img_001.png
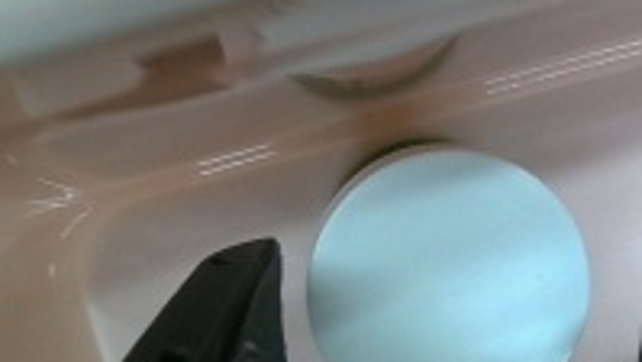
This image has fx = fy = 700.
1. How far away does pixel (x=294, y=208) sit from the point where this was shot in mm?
around 151 mm
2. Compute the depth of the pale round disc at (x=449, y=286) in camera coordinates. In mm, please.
around 98 mm
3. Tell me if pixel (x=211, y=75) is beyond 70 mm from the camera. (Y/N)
Y
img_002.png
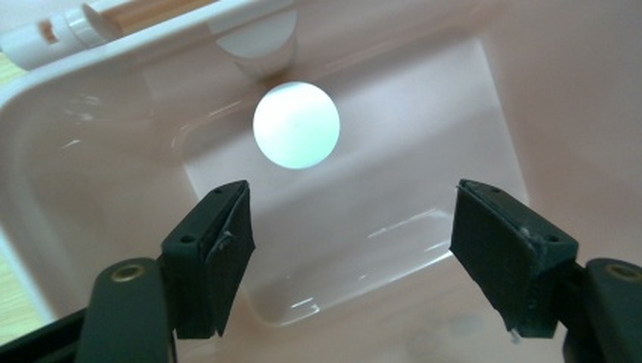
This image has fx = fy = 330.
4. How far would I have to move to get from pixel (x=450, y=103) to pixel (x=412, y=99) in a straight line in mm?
around 26 mm
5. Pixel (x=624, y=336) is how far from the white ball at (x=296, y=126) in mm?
around 128 mm
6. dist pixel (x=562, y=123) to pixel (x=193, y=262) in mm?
around 202 mm
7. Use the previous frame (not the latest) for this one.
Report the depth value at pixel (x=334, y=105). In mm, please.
around 147 mm
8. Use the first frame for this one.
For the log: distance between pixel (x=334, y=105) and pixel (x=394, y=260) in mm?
around 56 mm
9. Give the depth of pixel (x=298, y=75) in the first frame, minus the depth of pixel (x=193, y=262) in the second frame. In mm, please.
77 mm
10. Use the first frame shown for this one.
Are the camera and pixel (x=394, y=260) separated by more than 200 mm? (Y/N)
N
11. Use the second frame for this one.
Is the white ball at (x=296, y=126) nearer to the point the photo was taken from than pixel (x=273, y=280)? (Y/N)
Y
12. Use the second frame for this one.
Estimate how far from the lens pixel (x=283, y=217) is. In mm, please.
around 214 mm
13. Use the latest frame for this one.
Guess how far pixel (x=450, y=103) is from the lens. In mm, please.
around 212 mm
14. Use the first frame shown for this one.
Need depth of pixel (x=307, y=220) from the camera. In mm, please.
around 151 mm
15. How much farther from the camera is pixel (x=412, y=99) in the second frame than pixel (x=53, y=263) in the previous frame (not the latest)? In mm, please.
56 mm
